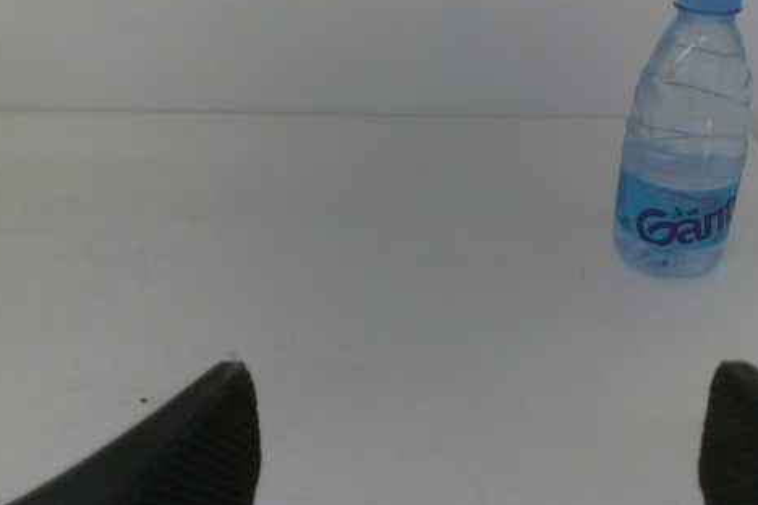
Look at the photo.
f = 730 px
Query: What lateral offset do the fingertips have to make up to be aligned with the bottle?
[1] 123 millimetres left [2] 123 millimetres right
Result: 2
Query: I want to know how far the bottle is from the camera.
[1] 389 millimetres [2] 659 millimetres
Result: 1
